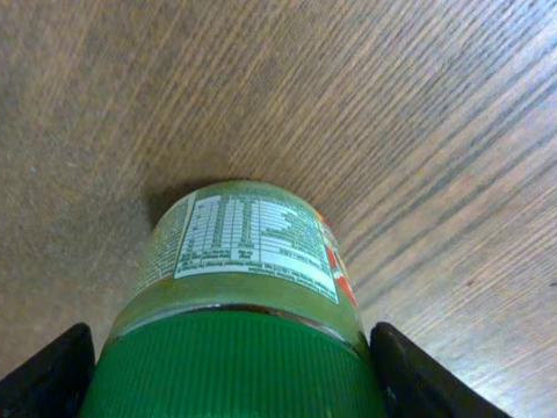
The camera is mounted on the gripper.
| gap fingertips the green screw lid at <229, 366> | 31 mm. |
